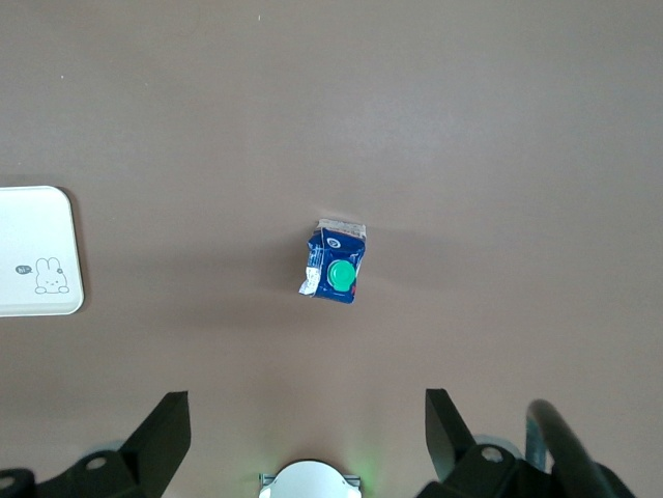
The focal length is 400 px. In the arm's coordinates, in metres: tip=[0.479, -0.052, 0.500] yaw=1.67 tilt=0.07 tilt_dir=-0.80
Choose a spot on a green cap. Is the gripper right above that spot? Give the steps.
Green cap: pixel (342, 274)
Going straight down, the gripper lands at: (336, 261)
Error right in the image ≈ 0.007 m
Error up in the image ≈ -0.014 m
Image right, in the arm's axes = (cos(yaw), sin(yaw)) = (cos(1.67), sin(1.67)) = (-0.099, 0.995)
Image up, in the arm's axes = (-sin(yaw), cos(yaw)) = (-0.995, -0.099)
Move = error right · image right + error up · image up = 0.007 · (-0.099, 0.995) + (-0.014) · (-0.995, -0.099) = (0.013, 0.008) m
New position = tip + move = (0.479, -0.052) + (0.013, 0.008) = (0.492, -0.044) m
Distance to move = √(0.013² + 0.008²) = 0.015 m
Lined up (within 0.02 m)? 0.015 < 0.02, so yes
